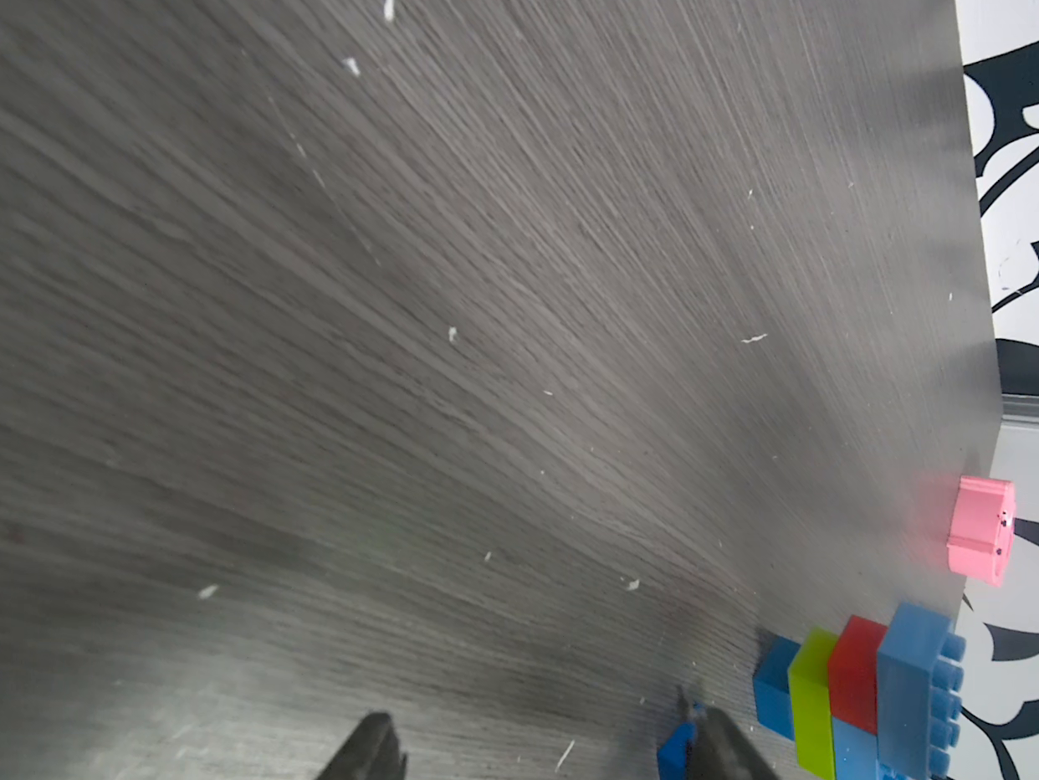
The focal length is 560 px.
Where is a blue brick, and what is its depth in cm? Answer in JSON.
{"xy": [918, 657], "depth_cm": 22.3}
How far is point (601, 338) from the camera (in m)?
0.176
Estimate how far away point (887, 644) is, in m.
0.232
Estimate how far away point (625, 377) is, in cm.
18.6
